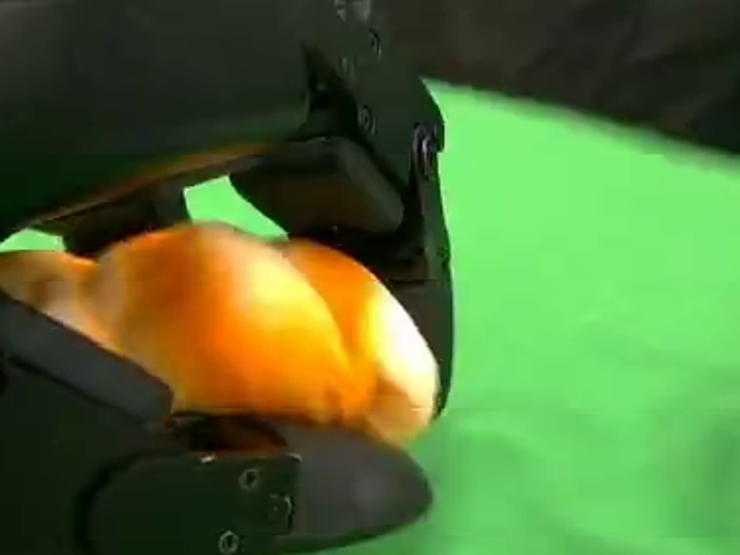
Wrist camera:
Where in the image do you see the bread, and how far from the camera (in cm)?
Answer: (213, 314), 10.8 cm
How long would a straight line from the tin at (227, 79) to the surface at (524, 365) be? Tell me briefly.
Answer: I don't see a tin.
